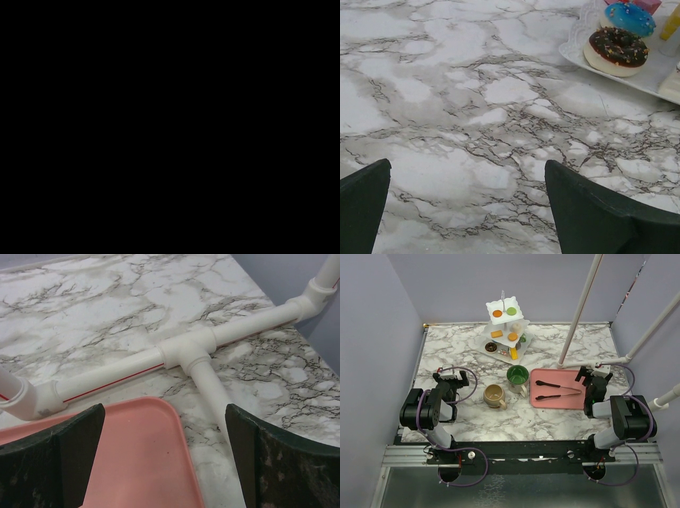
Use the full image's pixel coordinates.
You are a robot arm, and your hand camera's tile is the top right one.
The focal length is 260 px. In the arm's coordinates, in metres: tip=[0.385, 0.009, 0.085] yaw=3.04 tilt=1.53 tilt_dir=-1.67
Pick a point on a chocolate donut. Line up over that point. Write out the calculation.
Chocolate donut: pixel (616, 50)
Where the gripper would land: (464, 211)
Offset right in the image ≈ 0.157 m
Offset up in the image ≈ 0.166 m
Image right, in the arm's axes = (cos(yaw), sin(yaw)) = (cos(3.04), sin(3.04)) = (-0.995, 0.101)
Image up, in the arm's axes = (-sin(yaw), cos(yaw)) = (-0.101, -0.995)
Move = offset right · image right + offset up · image up = 0.157 · (-0.995, 0.101) + 0.166 · (-0.101, -0.995) = (-0.173, -0.149) m
Goal = tip + move = (0.385, 0.009) + (-0.173, -0.149) = (0.212, -0.140) m
Length of the move = √((-0.173)² + (-0.149)²) = 0.228 m
Lined up to begin with (within 0.02 m)? 0.228 ≥ 0.02, so no
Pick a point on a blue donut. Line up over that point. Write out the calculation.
Blue donut: pixel (629, 17)
Where the gripper would land: (464, 211)
Offset right in the image ≈ 0.194 m
Offset up in the image ≈ 0.231 m
Image right, in the arm's axes = (cos(yaw), sin(yaw)) = (cos(3.04), sin(3.04)) = (-0.995, 0.101)
Image up, in the arm's axes = (-sin(yaw), cos(yaw)) = (-0.101, -0.995)
Move = offset right · image right + offset up · image up = 0.194 · (-0.995, 0.101) + 0.231 · (-0.101, -0.995) = (-0.216, -0.210) m
Goal = tip + move = (0.385, 0.009) + (-0.216, -0.210) = (0.169, -0.201) m
Length of the move = √((-0.216)² + (-0.210)²) = 0.301 m
Lined up to begin with (within 0.02 m)? 0.301 ≥ 0.02, so no
